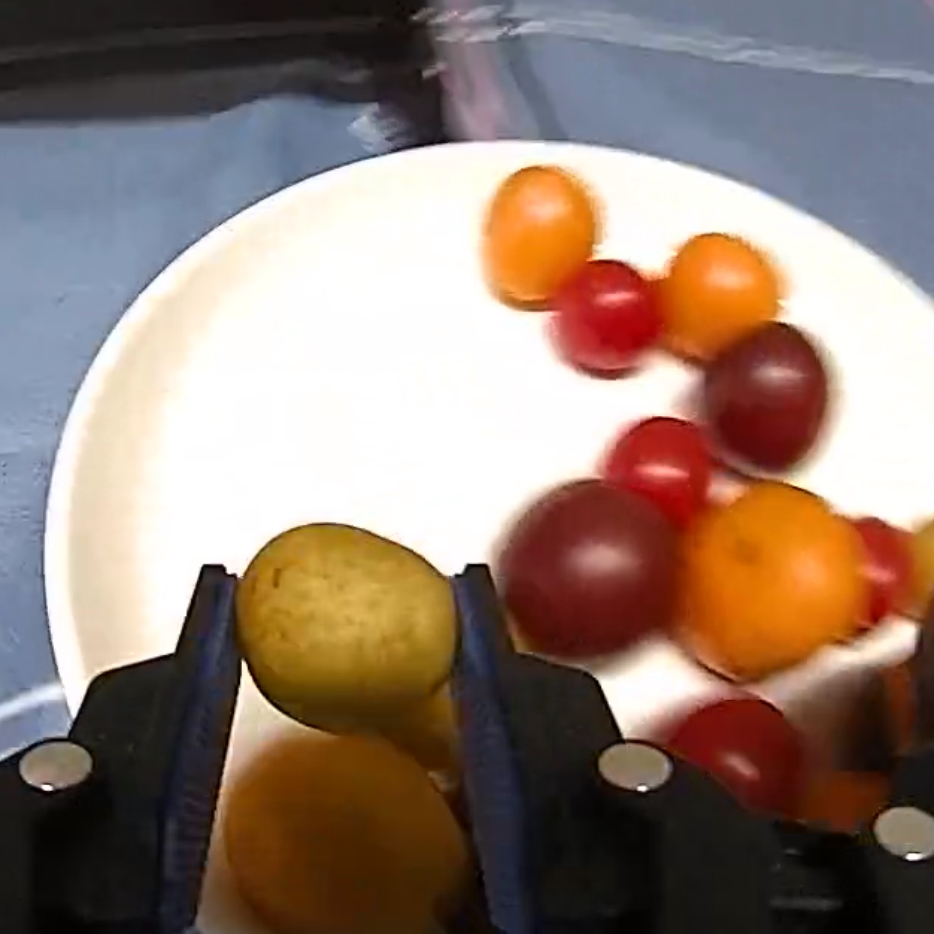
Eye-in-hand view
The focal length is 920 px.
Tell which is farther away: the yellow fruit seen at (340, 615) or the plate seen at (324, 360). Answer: the plate
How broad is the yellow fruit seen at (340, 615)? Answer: 1.1 inches
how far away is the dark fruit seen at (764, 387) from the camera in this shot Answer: 8.0 inches
